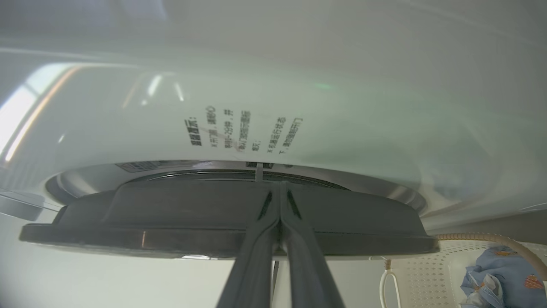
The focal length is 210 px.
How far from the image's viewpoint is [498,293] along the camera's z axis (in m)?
0.333

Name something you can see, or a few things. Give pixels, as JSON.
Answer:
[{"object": "washing machine door", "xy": [170, 214]}]
